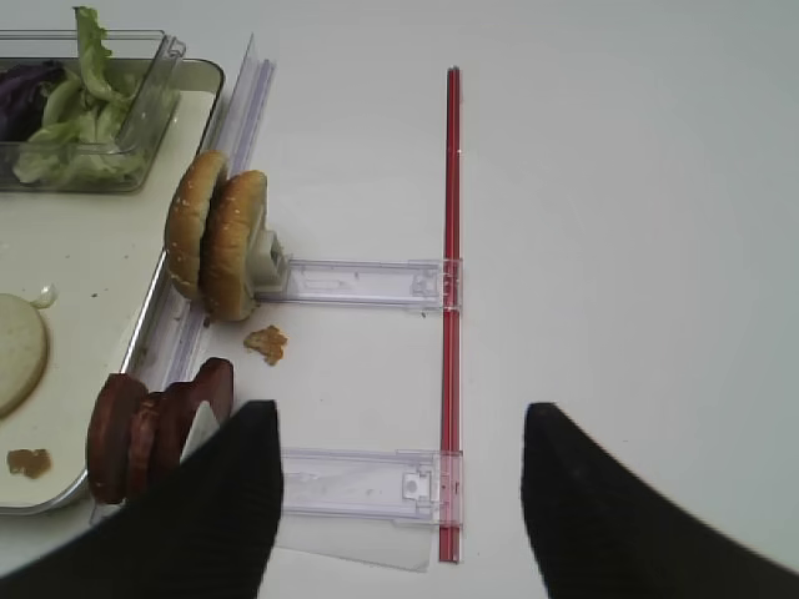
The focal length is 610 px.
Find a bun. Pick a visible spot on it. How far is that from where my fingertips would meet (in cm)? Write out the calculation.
Where the fingertips would meet: pixel (401, 449), depth ≈ 11.9 cm
Bun: pixel (192, 200), depth ≈ 32.1 cm
Ahead = object depth − fingertip depth = 32.1 − 11.9 = 20.2 cm
Right of the fingertips ≈ -11.0 cm
Down from the fingertips ≈ -7.5 cm
Total distance = √(ahead² + right² + down²) = √(20.2² + (-11.0)² + (-7.5)²) = 24.2 cm
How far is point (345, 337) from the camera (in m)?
0.379
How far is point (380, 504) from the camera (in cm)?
32.1
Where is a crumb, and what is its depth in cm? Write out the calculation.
Position in the image: (267, 342)
Edge pixels: (254, 332), (282, 353)
Size in pixels = √((282 − 254)² + (353 − 332)²) = 35 px
Actual size ≈ 2.3 cm
Distance from the camera = focal length × actual size ÷ size in pixels = 610 × 2.3 ÷ 35 = 40.1 cm
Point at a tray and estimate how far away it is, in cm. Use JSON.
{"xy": [93, 246], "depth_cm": 42.1}
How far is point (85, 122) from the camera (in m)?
0.457
